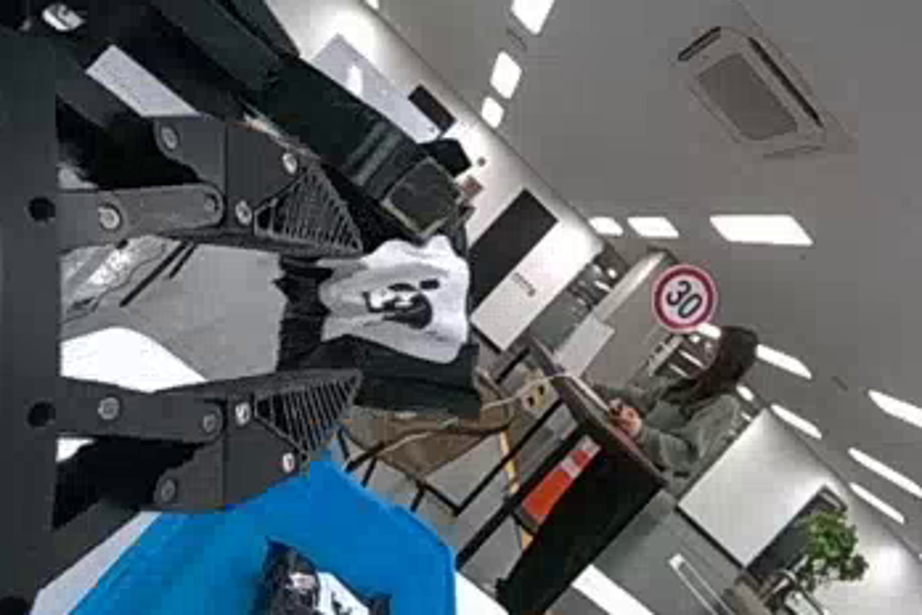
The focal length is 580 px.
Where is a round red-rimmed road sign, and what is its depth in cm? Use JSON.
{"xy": [687, 292], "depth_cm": 400.0}
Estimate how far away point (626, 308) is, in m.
6.10
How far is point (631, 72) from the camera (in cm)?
392.5
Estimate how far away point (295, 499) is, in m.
0.54
